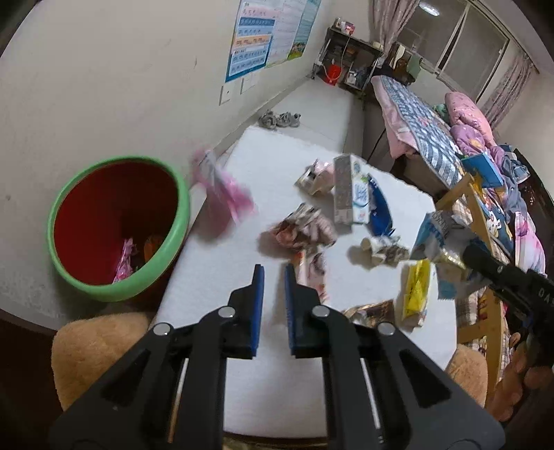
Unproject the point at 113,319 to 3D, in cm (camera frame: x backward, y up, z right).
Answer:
(-17.0, -11.7, -18.7)

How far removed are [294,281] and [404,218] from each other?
0.414m

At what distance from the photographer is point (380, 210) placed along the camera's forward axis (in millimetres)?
350

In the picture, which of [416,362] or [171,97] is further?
[171,97]

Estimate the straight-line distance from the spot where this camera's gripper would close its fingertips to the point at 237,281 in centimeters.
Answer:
14.3

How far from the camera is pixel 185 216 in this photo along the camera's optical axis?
0.830ft

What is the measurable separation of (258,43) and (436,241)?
101.3 cm

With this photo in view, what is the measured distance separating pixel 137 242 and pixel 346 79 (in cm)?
276.9

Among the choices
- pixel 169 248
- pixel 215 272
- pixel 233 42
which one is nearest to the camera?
pixel 169 248

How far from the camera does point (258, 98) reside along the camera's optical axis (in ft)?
3.676

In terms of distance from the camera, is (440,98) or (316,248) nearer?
(316,248)

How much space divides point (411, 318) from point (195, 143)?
2.779 feet

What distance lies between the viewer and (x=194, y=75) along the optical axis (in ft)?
1.690

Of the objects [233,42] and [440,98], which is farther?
[440,98]

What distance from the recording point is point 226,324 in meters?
0.073

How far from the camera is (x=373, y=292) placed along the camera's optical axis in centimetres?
29.3

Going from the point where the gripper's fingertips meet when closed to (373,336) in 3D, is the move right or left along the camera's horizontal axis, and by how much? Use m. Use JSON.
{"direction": "right", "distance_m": 0.036}

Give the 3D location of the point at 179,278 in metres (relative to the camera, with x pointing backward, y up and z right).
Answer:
(-0.238, -0.076, -0.120)

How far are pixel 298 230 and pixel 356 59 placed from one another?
2.904 meters

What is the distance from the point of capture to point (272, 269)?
279 millimetres

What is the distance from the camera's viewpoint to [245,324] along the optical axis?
7.6 centimetres

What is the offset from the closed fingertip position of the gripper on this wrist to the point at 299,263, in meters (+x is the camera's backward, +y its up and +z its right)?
(-0.133, -0.023, 0.030)

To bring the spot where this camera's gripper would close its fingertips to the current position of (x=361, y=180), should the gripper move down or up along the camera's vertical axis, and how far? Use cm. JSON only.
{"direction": "up", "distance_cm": 9.6}

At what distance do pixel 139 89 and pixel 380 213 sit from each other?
1.924ft

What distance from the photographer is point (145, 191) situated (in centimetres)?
34.9

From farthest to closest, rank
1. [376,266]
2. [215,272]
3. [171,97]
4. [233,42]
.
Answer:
[233,42]
[171,97]
[376,266]
[215,272]

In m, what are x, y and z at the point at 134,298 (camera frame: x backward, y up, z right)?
(-0.230, -0.111, -0.194)
